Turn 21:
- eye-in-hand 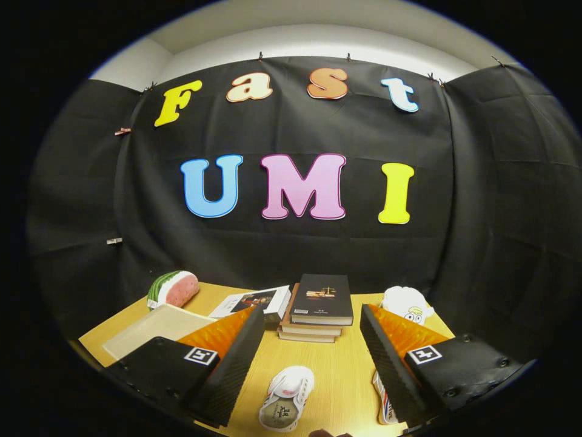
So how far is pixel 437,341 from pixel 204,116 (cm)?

112.1

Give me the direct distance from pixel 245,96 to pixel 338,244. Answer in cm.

93.2

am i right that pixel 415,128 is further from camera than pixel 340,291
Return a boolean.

True

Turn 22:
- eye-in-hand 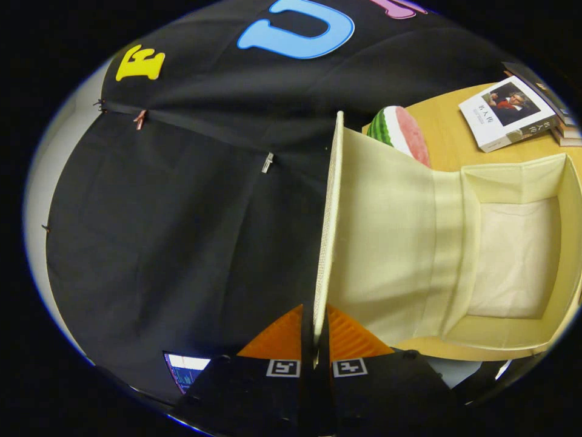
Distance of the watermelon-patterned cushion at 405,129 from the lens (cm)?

37.8

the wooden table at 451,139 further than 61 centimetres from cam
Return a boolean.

False

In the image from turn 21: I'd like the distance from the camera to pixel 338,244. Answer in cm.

86.0

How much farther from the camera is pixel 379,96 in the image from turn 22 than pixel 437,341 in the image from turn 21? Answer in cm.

46.9

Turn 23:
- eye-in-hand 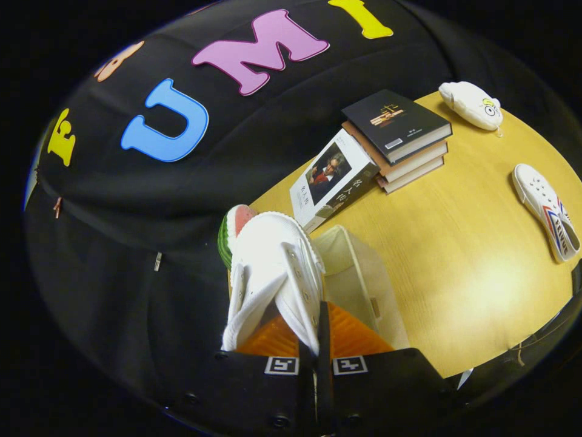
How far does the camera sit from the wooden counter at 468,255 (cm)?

24.9

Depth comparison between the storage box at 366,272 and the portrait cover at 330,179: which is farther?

portrait cover

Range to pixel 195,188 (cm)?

76.0

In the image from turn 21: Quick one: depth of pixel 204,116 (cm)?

80.4

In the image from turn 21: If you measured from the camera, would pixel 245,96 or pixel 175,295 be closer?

pixel 175,295

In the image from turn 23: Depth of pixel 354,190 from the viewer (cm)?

40.5

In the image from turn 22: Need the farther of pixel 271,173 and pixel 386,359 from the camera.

pixel 271,173

